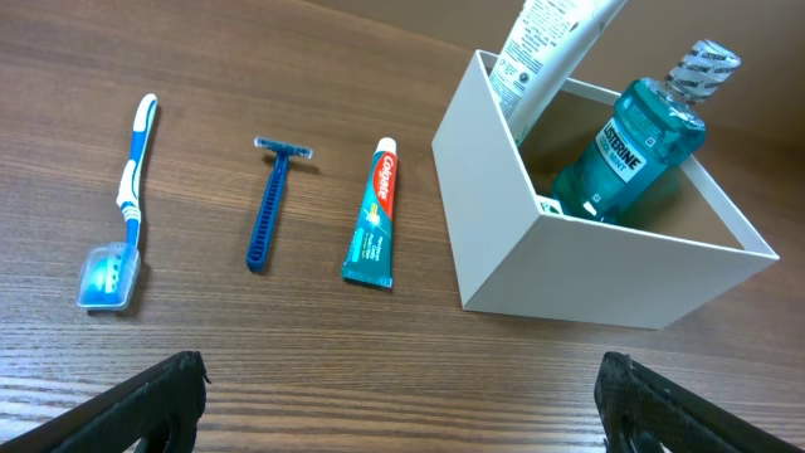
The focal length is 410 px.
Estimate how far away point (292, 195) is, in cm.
30.5
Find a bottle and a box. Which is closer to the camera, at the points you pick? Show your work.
Bottle: pixel (652, 134), depth ≈ 30.6 cm
Box: pixel (549, 264), depth ≈ 24.9 cm
Comparison: 24.9 < 30.6
Closer to the camera: box
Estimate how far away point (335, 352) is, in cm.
23.7
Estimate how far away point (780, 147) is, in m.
0.786
